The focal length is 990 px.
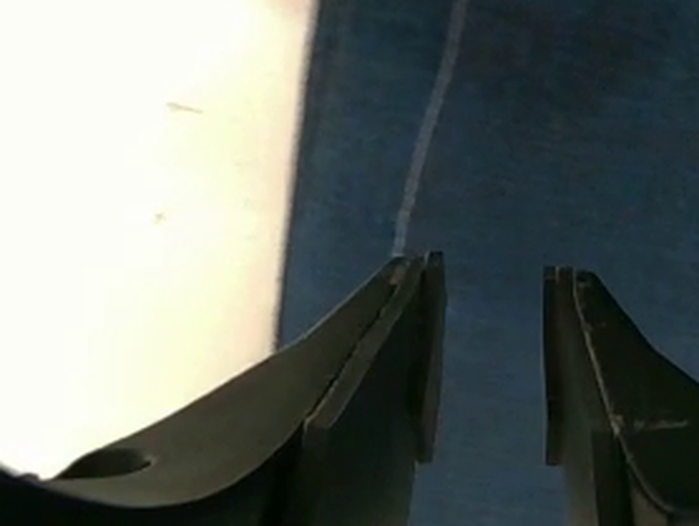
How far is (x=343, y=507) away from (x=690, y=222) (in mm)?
113

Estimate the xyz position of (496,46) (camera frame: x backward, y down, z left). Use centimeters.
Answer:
(-16.2, -3.6, -2.5)

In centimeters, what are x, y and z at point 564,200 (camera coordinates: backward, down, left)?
(-18.3, -1.2, -4.0)

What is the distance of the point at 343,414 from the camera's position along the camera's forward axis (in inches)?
3.74

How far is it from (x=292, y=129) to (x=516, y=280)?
0.055 metres

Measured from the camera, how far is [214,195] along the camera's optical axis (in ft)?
0.627

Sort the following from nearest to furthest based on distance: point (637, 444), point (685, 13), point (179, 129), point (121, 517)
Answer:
point (121, 517) < point (637, 444) < point (685, 13) < point (179, 129)

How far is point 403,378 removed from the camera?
134 millimetres

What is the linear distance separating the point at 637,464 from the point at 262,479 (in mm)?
27

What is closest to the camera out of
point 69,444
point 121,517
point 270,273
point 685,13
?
point 121,517

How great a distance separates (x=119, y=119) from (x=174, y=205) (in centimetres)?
2.1

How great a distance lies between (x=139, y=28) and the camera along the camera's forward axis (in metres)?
0.168

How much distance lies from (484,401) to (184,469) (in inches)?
5.98

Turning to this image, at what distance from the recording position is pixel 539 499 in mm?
246

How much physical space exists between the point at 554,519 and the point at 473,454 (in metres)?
0.035

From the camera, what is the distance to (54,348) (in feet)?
0.734

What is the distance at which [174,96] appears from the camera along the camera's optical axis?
177mm

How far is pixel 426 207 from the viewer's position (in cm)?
18.8

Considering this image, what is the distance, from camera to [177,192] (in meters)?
0.191

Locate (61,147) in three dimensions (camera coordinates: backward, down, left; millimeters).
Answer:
(-187, -21, 51)

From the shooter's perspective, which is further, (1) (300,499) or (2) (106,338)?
(2) (106,338)

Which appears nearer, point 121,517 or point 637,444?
point 121,517
